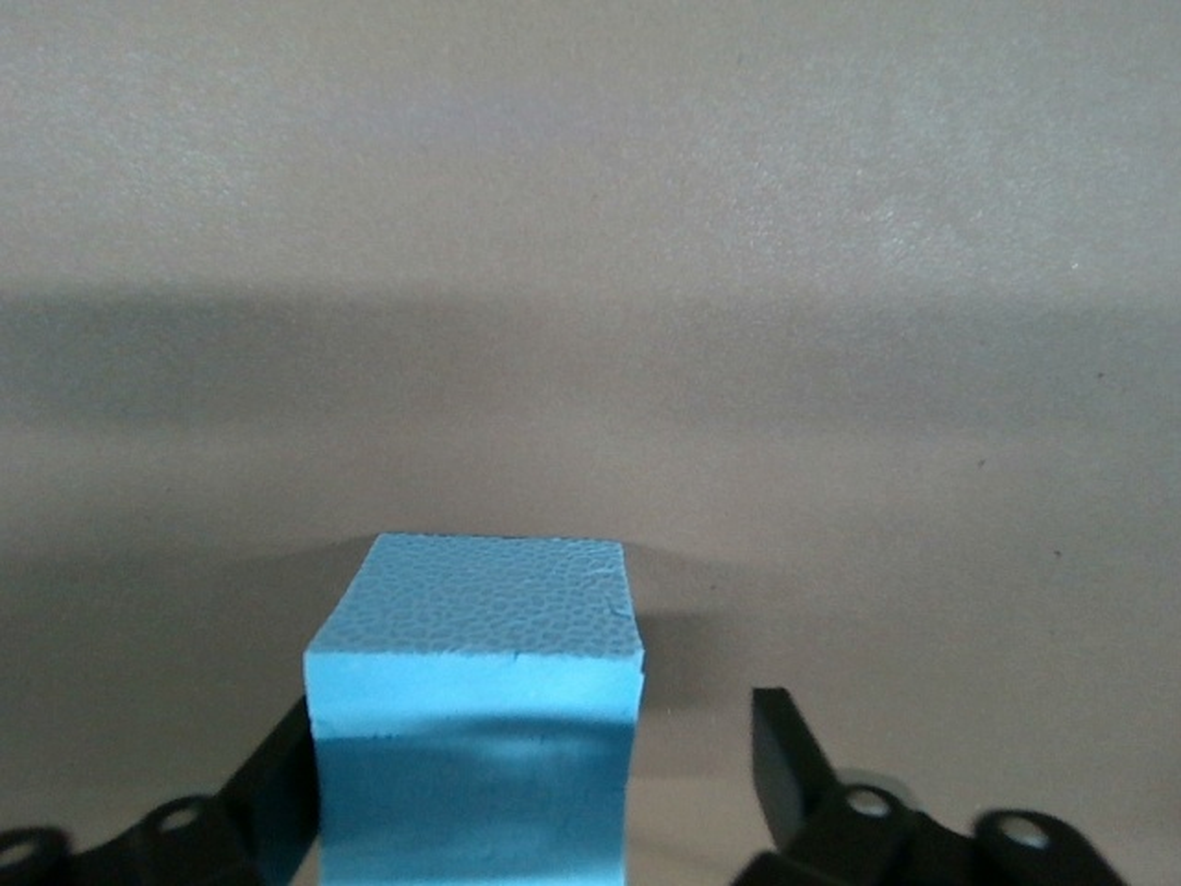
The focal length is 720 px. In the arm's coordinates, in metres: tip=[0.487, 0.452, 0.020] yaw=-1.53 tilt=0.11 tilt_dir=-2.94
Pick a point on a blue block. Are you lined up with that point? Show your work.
Blue block: at (473, 672)
Going straight down, the gripper lands at: (547, 705)
Error right in the image: about -0.011 m
Error up in the image: about 0.029 m
Image right, in the arm's axes = (cos(yaw), sin(yaw)) = (cos(-1.53), sin(-1.53)) = (0.041, -0.999)
Image up, in the arm's axes = (-sin(yaw), cos(yaw)) = (0.999, 0.041)
Move = error right * image right + error up * image up = -0.011 * (0.041, -0.999) + 0.029 * (0.999, 0.041) = (0.029, 0.012) m
New position = tip + move = (0.487, 0.452) + (0.029, 0.012) = (0.516, 0.464) m
Length of the move = sqrt(0.029^2 + 0.012^2) = 0.031 m
Lined up (within 0.02 m)? 0.031 >= 0.02, so no
